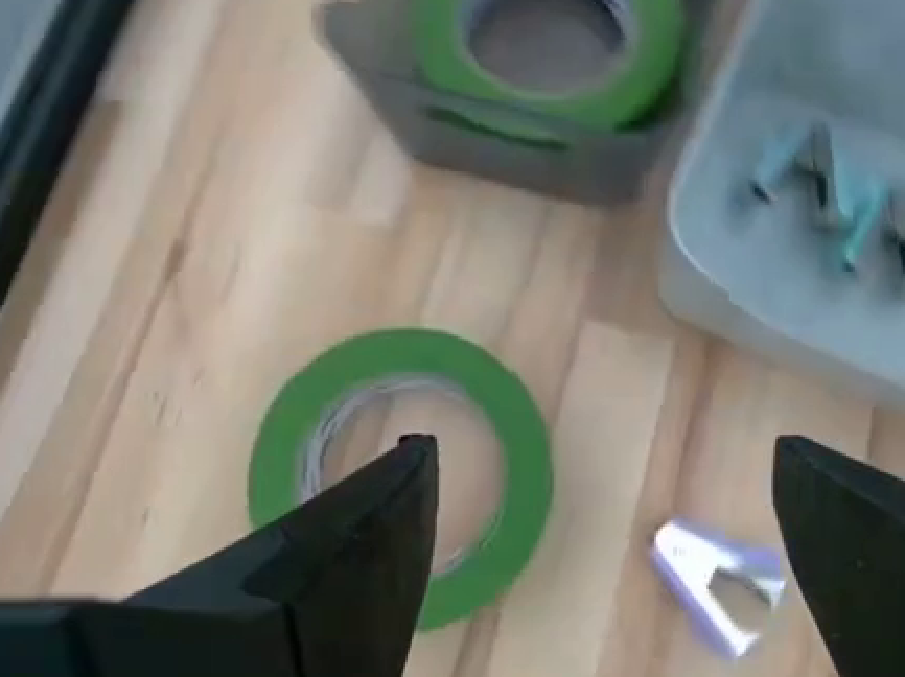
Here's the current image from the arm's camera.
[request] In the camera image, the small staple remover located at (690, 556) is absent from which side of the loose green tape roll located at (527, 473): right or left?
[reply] left
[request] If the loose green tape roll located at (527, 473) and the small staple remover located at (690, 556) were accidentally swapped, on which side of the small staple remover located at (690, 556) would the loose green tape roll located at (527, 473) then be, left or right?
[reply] right
